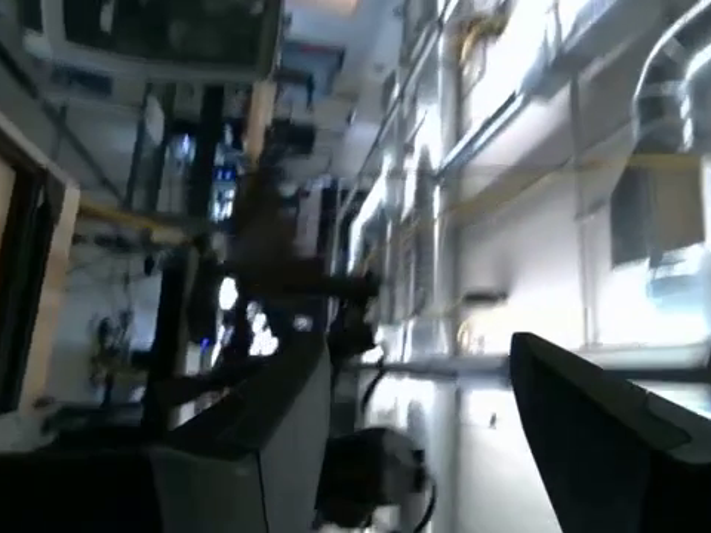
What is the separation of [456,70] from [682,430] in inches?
191.25

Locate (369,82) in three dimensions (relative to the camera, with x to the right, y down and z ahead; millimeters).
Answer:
(138, -1732, 4511)

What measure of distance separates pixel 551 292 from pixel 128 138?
9.723 ft

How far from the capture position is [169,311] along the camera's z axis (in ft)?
3.196

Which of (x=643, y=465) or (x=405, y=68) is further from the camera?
(x=405, y=68)

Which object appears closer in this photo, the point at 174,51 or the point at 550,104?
the point at 174,51

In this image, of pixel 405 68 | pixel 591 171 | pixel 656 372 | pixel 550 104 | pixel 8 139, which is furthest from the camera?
pixel 405 68

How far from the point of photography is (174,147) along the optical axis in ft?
10.454

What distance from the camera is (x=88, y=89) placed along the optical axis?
1611 millimetres

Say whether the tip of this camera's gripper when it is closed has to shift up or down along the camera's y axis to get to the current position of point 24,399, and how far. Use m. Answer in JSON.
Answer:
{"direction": "down", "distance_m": 0.146}

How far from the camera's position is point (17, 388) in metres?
0.600

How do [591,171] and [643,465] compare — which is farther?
[591,171]

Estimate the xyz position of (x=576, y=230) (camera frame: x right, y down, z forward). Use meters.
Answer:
(1.474, -0.241, 3.105)

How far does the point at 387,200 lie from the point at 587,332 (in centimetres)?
258.7

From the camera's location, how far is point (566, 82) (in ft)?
10.562

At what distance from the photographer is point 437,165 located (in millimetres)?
4594

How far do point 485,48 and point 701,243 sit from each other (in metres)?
3.111

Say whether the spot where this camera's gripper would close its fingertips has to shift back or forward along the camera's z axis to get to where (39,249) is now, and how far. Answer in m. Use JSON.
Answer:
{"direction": "forward", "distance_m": 0.521}

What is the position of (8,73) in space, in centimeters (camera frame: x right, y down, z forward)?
(-145.8, -81.3, 209.0)

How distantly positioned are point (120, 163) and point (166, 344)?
2.650 meters

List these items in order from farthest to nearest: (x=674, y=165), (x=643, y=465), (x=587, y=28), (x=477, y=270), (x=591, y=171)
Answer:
(x=477, y=270)
(x=591, y=171)
(x=587, y=28)
(x=674, y=165)
(x=643, y=465)

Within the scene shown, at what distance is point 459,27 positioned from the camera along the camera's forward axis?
14.418 ft

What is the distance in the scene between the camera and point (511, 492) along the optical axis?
3.432m

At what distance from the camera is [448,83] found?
445.7 centimetres

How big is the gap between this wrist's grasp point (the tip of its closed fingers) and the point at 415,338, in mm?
4563

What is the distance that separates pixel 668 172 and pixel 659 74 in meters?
0.497

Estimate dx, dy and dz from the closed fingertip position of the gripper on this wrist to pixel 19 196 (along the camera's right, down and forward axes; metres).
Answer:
(-0.417, -0.104, 0.484)
